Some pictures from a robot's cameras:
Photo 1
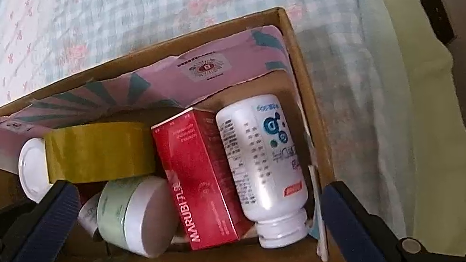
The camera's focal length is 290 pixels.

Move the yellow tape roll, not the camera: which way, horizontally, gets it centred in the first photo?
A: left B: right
B: right
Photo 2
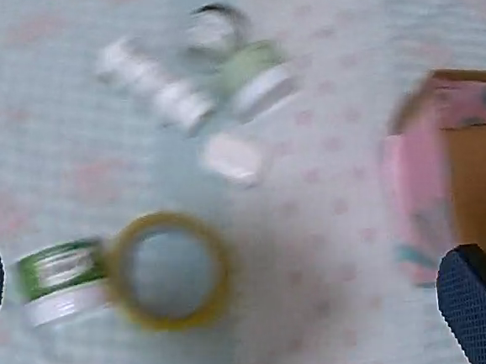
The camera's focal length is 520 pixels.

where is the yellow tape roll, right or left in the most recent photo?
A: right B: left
B: left
